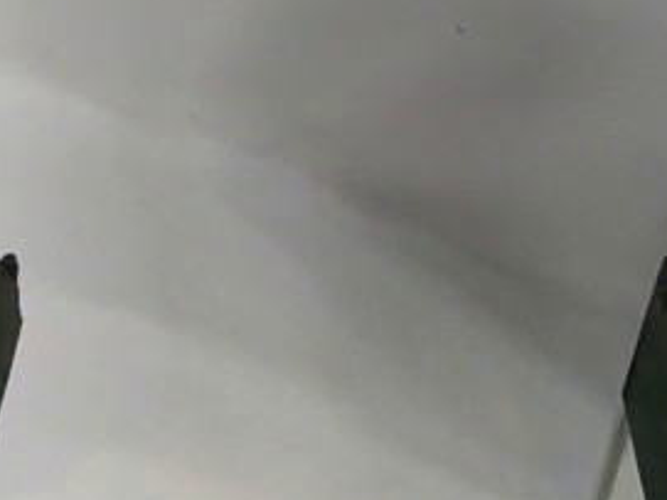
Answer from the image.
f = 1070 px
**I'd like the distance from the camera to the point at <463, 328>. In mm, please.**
265 millimeters

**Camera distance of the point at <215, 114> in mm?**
240 millimeters

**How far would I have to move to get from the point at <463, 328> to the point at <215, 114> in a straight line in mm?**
81 millimeters

